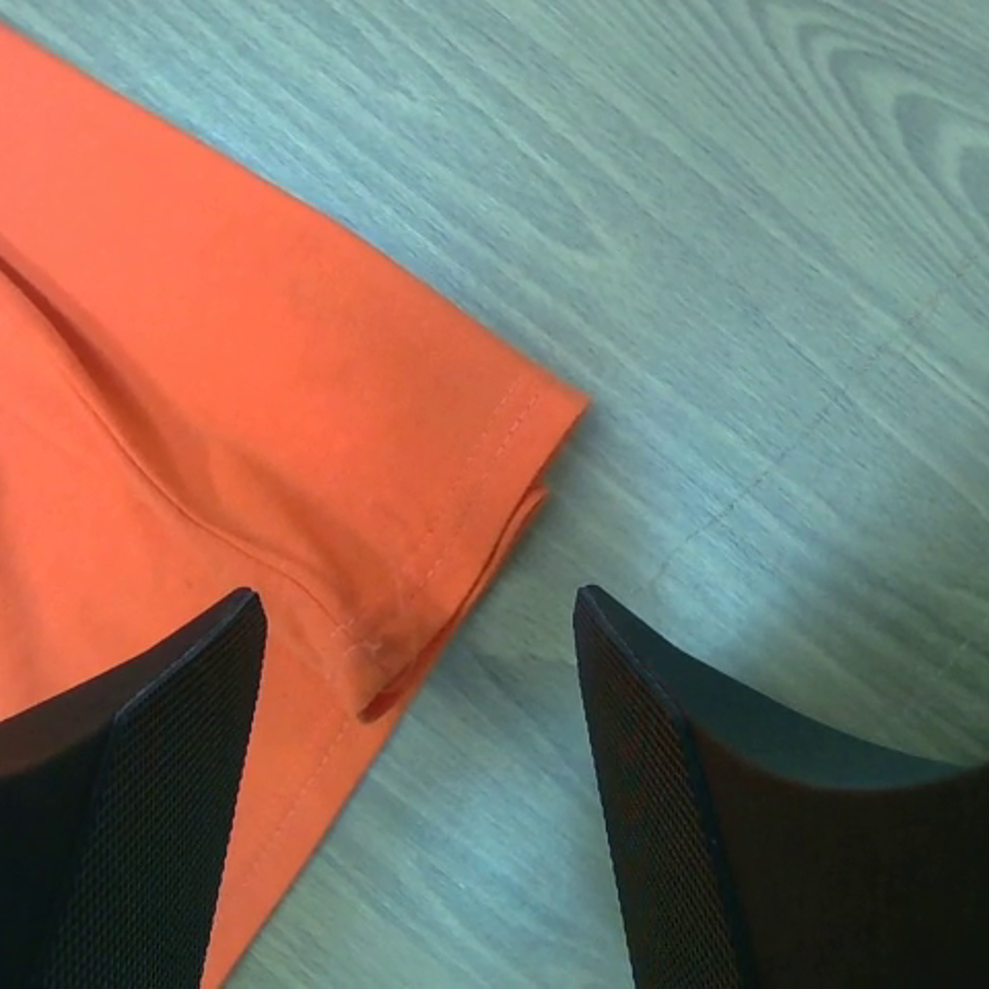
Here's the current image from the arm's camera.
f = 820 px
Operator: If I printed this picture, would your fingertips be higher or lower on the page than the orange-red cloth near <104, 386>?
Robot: lower
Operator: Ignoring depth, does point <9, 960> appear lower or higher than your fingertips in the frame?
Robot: lower
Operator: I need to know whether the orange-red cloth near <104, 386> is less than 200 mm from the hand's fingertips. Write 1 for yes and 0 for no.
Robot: 1
